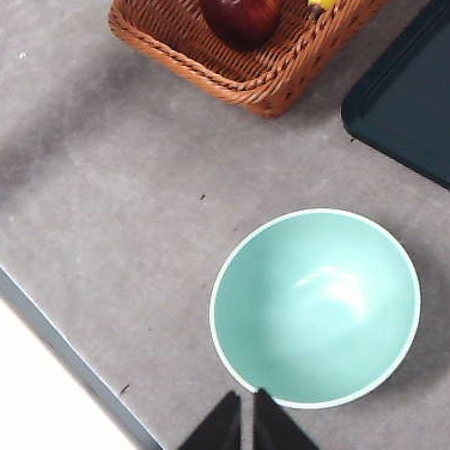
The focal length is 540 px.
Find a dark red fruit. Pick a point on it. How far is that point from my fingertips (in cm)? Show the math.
Where the fingertips would meet: pixel (248, 408), depth ≈ 12.3 cm
Dark red fruit: pixel (241, 12), depth ≈ 42.0 cm
Forward = object depth − fingertip depth = 42.0 − 12.3 = 29.7 cm
Right of the fingertips ≈ -0.3 cm
Down from the fingertips ≈ -23.6 cm
Total distance = √(forward² + right² + down²) = √(29.7² + (-0.3)² + (-23.6)²) = 37.9 cm
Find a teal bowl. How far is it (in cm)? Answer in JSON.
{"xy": [317, 306], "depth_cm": 35.9}
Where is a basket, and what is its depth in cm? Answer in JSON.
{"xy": [212, 54], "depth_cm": 47.5}
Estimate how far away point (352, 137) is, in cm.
40.6
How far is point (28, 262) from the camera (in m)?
0.46
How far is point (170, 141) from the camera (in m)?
0.46
